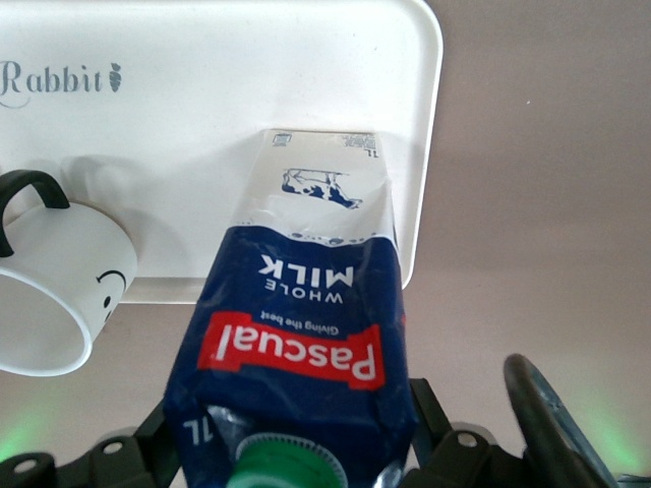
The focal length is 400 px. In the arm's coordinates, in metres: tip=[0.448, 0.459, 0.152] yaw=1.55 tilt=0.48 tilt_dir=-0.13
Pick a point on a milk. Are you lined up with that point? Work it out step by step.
Milk: at (304, 304)
Spot straight below the gripper: (321, 210)
Error right in the image ≈ 0.003 m
Error up in the image ≈ 0.047 m, ignoring height (the point only appears below the landing spot because of the viewpoint)
Image right, in the arm's axes = (cos(yaw), sin(yaw)) = (cos(1.55), sin(1.55)) = (0.021, 1.000)
Image up, in the arm's axes = (-sin(yaw), cos(yaw)) = (-1.000, 0.021)
Move = error right × image right + error up × image up = 0.003 × (0.021, 1.000) + 0.047 × (-1.000, 0.021) = (-0.047, 0.004) m
New position = tip + move = (0.448, 0.459) + (-0.047, 0.004) = (0.401, 0.463) m
Distance to move = √((-0.047)² + 0.004²) = 0.047 m
Lined up (within 0.02 m)? 0.047 ≥ 0.02, so no
